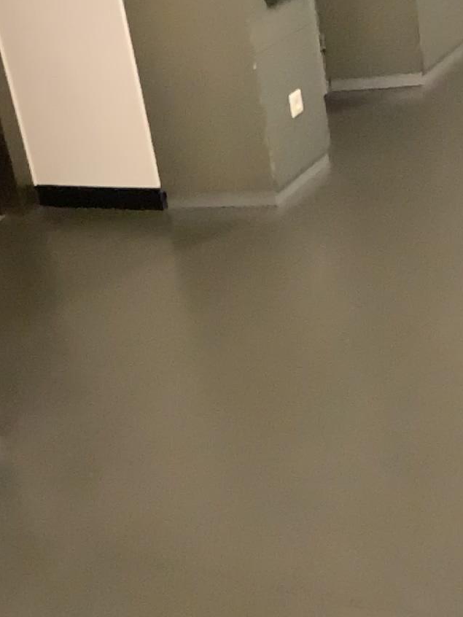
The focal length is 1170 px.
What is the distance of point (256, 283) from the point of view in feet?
12.3

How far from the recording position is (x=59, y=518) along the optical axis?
268 centimetres

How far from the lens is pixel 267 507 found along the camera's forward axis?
8.44 feet

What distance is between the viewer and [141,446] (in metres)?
2.91

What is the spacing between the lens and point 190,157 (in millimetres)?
4408

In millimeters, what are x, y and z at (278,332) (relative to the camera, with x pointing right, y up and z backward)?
(135, -68, -3379)

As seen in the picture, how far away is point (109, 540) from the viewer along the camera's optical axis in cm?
256

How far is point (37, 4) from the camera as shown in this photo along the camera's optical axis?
4416 mm

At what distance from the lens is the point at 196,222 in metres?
4.36

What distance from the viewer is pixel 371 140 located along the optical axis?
16.1ft
